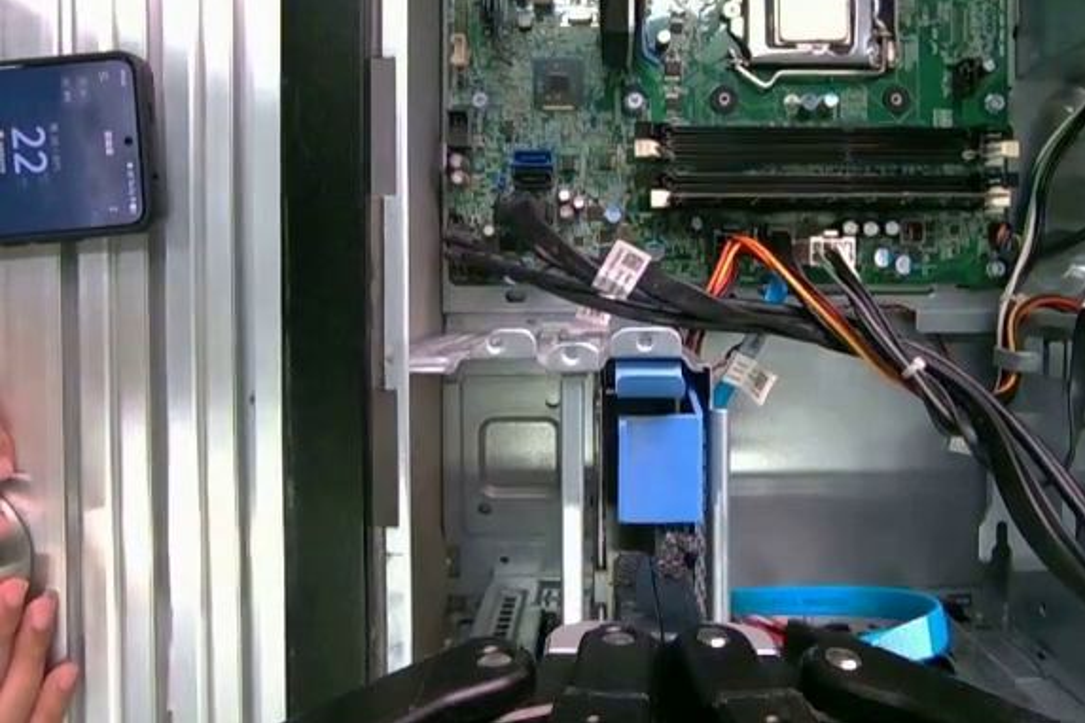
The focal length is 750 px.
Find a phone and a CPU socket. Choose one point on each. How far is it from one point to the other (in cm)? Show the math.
Phone: at (78, 114), depth: about 32.5 cm
CPU socket: at (805, 14), depth: about 31.9 cm
Offset in the image plane: about 31.9 cm
Depth offset = 32.5 - 31.9 = 0.6 cm
Distance = sqrt(offset in the image plane^2 + depth offset^2) = sqrt(31.9^2 + 0.6^2) = 31.9 cm
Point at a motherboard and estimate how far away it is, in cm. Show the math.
Location: (722, 33)
Opposite edges: (447, 57), (1008, 57)
Span in pixels = 1008 - 447 = 561 px
Physical span: about 24.3 cm
Depth = focal length * physical span / span in pixels = 750 * 24.3 / 561 = 32.5 cm
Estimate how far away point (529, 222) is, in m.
0.272
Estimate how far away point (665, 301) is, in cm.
25.8
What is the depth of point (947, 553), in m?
0.344
